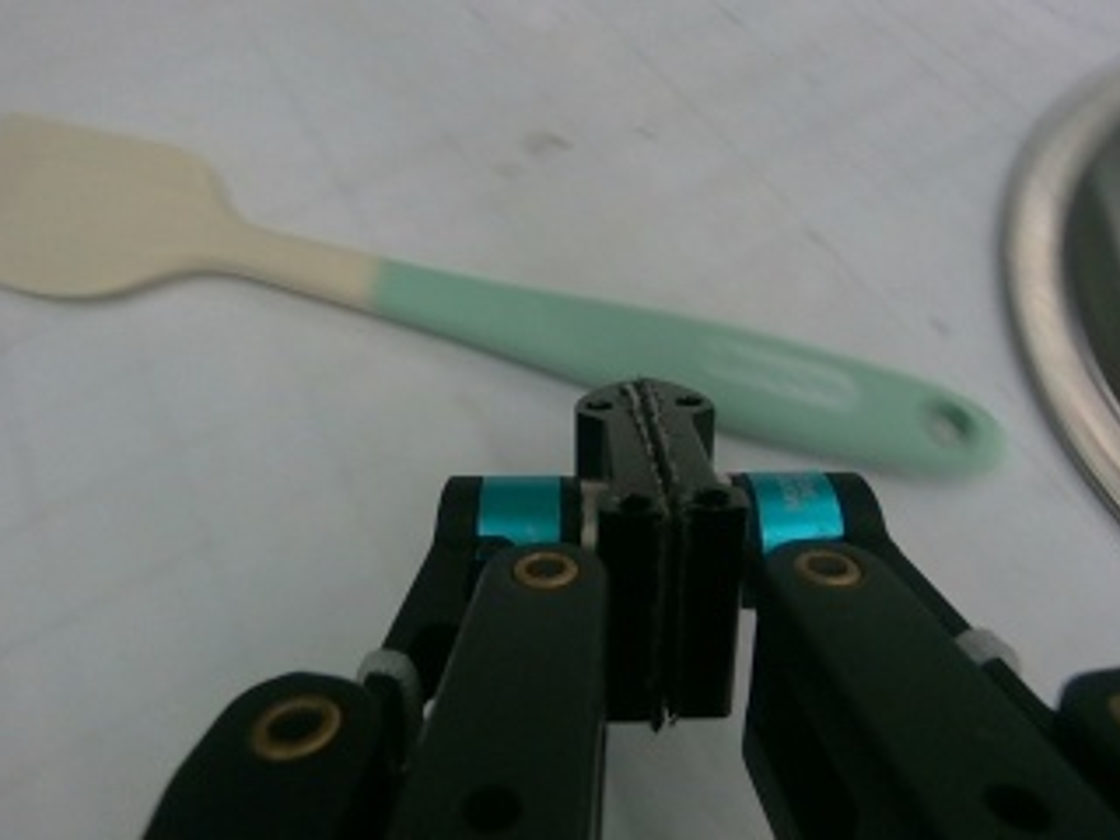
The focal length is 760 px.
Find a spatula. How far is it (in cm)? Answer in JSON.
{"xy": [78, 211], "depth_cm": 15.6}
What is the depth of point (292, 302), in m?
0.14
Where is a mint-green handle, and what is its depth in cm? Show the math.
Position in the image: (810, 400)
Opposite edges: (377, 291), (998, 447)
Span in pixels = √((998 − 377)² + (447 − 291)²) = 640 px
True span ≈ 10.8 cm
Depth = focal length × true span ÷ span in pixels = 760 × 10.8 ÷ 640 = 12.8 cm
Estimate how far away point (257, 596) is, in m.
0.12
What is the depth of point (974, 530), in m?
0.11
